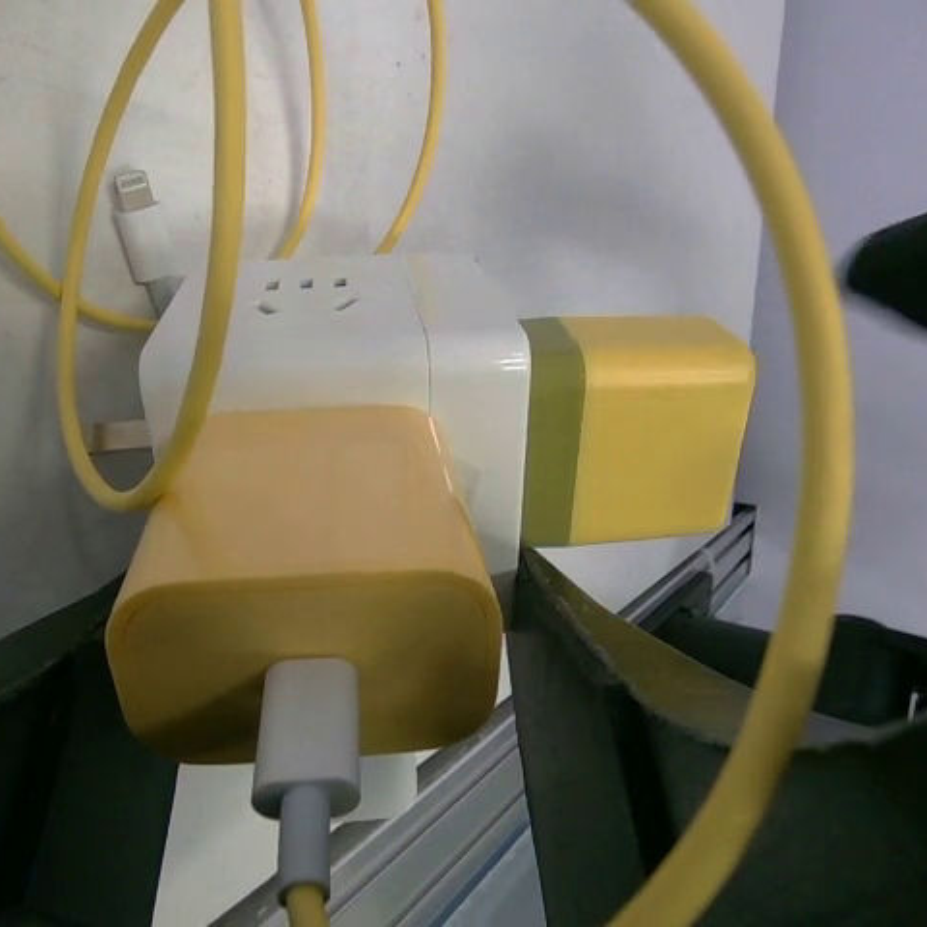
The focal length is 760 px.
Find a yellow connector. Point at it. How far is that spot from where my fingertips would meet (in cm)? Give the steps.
Where the fingertips would meet: at (359, 558), depth ≈ 14.9 cm
Yellow connector: at (311, 535), depth ≈ 8.7 cm
Forward = object depth − fingertip depth = 8.7 − 14.9 = -6.2 cm
Right of the fingertips ≈ -0.3 cm
Down from the fingertips ≈ -1.0 cm
Distance = √(forward² + right² + down²) = √((-6.2)² + (-0.3)² + (-1.0)²) = 6.3 cm
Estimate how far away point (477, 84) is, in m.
0.250
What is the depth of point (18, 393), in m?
0.140
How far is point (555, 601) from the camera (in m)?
0.111
